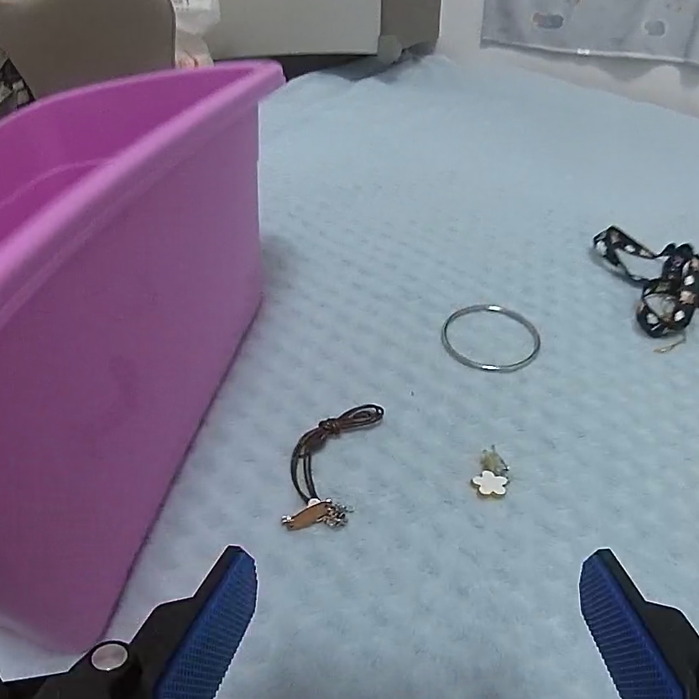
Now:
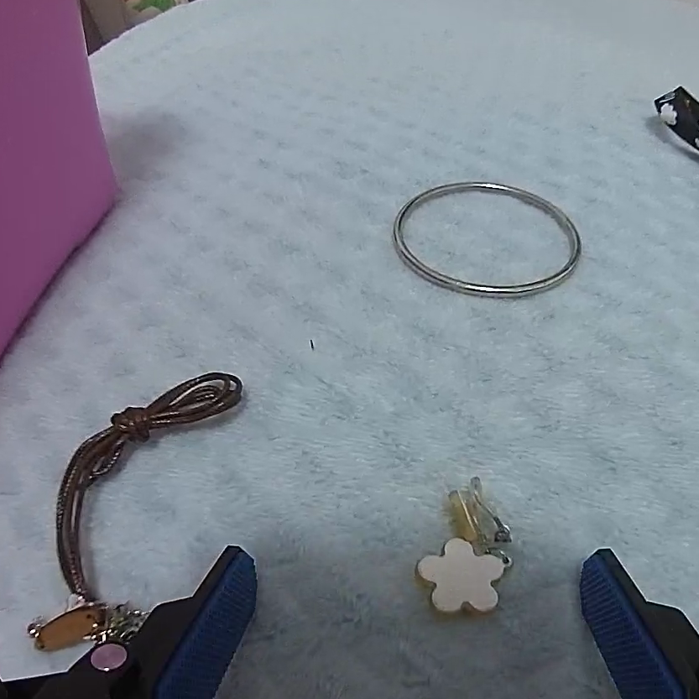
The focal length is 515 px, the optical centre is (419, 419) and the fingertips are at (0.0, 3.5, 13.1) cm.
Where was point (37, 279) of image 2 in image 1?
[233, 348]
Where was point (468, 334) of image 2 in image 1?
[485, 389]
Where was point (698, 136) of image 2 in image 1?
[620, 262]
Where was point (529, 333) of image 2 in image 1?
[514, 389]
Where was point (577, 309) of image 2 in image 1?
[537, 376]
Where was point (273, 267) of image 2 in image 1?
[381, 352]
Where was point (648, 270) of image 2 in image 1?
[576, 353]
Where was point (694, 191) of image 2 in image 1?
[612, 300]
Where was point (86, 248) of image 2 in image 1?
[254, 330]
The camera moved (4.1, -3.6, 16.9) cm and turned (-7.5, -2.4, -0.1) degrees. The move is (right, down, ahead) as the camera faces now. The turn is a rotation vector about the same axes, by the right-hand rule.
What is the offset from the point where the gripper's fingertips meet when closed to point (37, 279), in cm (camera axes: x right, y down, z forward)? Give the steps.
Same point in image 1: (233, 348)
Lens distortion: too large to triangulate
Depth by eye ≈ 16.0 cm
Right of the camera ≈ -15.5 cm
Down from the camera ≈ -5.7 cm
From the fingertips = (right, down, depth) - fingertips = (-15.5, -5.7, 16.0) - (0.0, 3.5, 13.1) = (-15.5, -9.2, 2.9) cm
Would closing now pinch that exact spot? no
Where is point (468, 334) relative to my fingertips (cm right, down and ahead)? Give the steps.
Same point in image 1: (485, 389)
Lens distortion: small
With the camera's turn undone = (485, 389) rotated by (7.5, 2.4, 0.1) degrees = (508, 320)
Parallax in x = 508 - 468 = 40 px
Pixels from centre = 508 - 419 = 89 px
Depth = (focal length · move right - pixels from centre · move ahead) / parallax = (515 · 4.1 - 89 · 16.9) / 40 = (2111.5 - 1504.1) / 40 = 607.4 / 40 = 15.2 cm
Right of the camera = (x - centre x) · depth / focal length = (468 - 419) · 15.2 / 515 = 1.4 cm
Down from the camera = (y - centre y) · depth / focal length = (334 - 419) · 15.2 / 515 = -2.5 cm
From the fingertips = (right, down, depth) - fingertips = (1.4, -2.5, 15.2) - (0.0, 3.5, 13.1) = (1.4, -6.0, 2.1) cm
Would closing now pinch that exact spot? no
